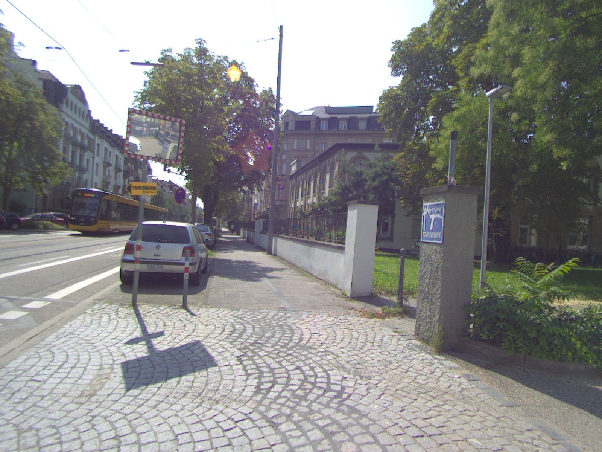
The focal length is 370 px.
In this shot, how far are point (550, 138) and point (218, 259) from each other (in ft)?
35.8

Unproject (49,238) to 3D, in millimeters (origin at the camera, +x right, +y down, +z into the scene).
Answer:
(-12981, 610, 18934)

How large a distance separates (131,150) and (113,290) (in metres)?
3.10

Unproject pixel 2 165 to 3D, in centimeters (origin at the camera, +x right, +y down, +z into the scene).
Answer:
(-2681, -524, 3287)

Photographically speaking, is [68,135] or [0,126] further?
[68,135]

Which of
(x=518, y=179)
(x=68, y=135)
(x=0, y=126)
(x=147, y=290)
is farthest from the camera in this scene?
(x=68, y=135)

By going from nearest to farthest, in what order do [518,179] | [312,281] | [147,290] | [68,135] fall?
[147,290] < [312,281] < [518,179] < [68,135]

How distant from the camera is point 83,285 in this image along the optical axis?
752 cm

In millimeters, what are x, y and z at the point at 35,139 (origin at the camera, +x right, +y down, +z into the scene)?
(-20895, -6578, 28906)

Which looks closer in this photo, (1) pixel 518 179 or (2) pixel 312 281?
(2) pixel 312 281

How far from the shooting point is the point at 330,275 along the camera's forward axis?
28.8ft

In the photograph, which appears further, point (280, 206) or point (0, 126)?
point (280, 206)

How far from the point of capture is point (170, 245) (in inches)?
313

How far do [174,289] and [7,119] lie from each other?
29300 mm

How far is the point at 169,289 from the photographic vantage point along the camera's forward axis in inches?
294

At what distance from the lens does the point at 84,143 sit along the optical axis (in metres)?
61.1

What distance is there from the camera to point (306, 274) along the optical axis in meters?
10.6

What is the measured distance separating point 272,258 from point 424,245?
1084 cm

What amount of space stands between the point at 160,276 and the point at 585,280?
12.4 meters

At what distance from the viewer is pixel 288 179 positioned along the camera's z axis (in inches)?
1905

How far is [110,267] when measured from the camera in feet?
33.4

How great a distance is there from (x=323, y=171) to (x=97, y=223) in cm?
1916

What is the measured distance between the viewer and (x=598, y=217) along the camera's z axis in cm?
2458
